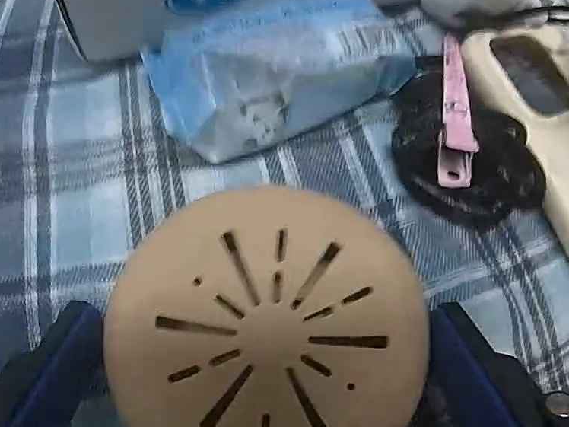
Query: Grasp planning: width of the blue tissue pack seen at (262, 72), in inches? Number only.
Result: 1.7
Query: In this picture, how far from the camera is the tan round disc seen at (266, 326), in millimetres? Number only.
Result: 105
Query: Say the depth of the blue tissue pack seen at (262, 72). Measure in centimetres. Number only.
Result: 12.7
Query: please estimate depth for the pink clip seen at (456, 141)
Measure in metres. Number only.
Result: 0.119
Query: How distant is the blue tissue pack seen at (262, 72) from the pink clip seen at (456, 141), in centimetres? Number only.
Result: 5.7
